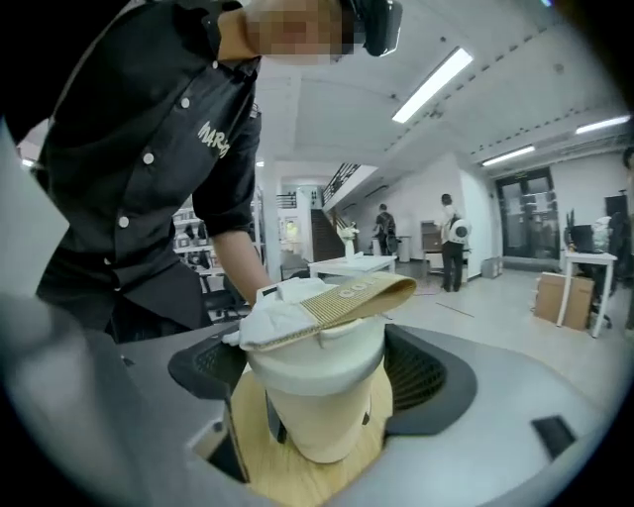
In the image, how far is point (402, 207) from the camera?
13.338ft

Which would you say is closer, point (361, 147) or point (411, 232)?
point (361, 147)

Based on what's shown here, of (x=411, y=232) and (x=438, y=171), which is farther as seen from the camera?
(x=411, y=232)

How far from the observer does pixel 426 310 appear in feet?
5.715

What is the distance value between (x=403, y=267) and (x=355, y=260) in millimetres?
2973

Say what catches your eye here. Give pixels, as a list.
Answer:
- tan woven strap (348, 296)

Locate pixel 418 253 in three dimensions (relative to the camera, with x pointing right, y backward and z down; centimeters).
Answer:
(294.8, -375.3, 3.7)

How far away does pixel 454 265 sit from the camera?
2.149m

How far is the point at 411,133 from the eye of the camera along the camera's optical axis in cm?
201.9

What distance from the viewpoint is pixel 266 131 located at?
212.3 centimetres

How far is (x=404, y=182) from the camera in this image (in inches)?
150.19

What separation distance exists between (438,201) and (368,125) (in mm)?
2401

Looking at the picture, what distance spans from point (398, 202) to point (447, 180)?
1.691 meters

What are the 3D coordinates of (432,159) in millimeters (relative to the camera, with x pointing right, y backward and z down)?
(2871, -2748, -2242)

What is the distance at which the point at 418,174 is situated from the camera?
328.3 cm

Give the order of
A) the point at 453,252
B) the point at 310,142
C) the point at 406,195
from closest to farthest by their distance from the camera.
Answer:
the point at 453,252 → the point at 310,142 → the point at 406,195

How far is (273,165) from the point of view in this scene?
257.9 centimetres

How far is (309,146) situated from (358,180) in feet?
7.285
